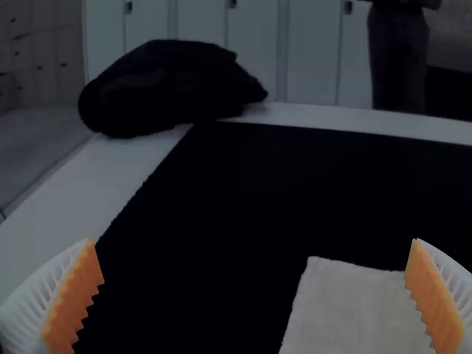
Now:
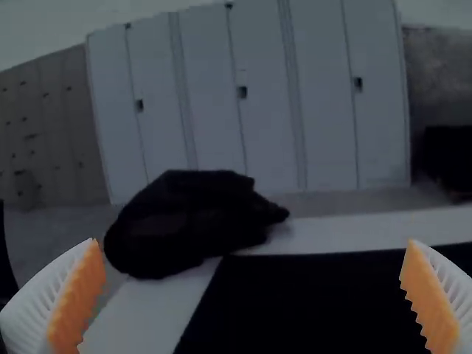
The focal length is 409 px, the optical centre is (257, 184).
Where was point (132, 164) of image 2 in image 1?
hidden
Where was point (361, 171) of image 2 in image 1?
[341, 91]
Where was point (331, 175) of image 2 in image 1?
[311, 91]
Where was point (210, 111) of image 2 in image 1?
[197, 18]
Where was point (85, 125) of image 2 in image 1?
[72, 26]
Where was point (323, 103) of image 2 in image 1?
[311, 21]
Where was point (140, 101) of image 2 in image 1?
[129, 3]
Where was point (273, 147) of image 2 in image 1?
[256, 58]
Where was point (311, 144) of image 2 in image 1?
[294, 59]
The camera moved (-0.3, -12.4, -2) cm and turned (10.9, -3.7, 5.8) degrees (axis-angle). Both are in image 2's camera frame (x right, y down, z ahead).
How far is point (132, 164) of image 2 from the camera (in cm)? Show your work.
Same point in image 1: hidden, so can't triangulate
Depth ≈ 374.7 cm
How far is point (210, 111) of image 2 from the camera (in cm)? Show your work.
Same point in image 1: (197, 18)
Lens distortion: too large to triangulate
Depth ≈ 349.8 cm
